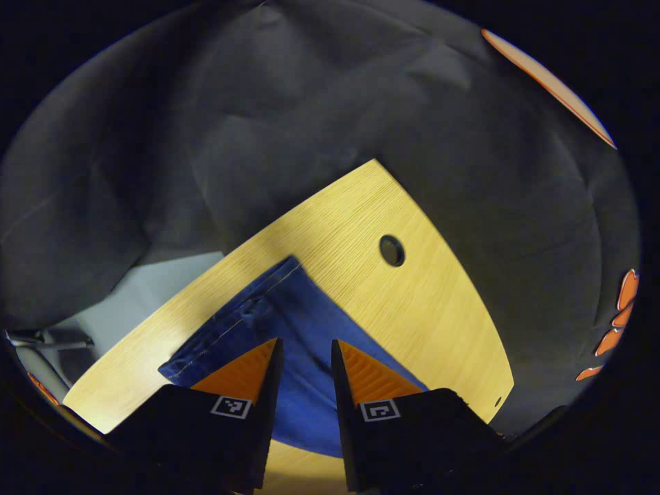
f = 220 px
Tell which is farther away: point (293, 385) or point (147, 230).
point (147, 230)
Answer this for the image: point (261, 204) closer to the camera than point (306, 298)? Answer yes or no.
no
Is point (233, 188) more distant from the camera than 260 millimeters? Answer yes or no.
yes
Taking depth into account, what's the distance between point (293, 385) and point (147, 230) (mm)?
691 millimeters
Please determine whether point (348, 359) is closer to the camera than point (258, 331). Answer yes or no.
yes
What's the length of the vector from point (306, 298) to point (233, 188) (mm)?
425 millimeters
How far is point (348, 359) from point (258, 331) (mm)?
132 millimeters
